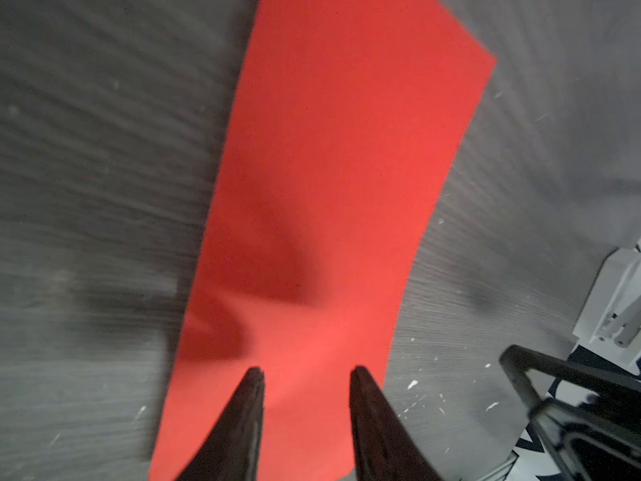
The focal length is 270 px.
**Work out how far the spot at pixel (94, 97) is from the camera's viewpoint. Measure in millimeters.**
66 millimeters

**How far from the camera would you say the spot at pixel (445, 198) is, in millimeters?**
157 millimeters

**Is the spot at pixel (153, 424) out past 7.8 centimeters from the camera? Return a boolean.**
true

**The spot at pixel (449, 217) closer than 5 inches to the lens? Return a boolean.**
false

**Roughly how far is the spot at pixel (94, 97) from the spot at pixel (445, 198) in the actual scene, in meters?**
0.159 meters

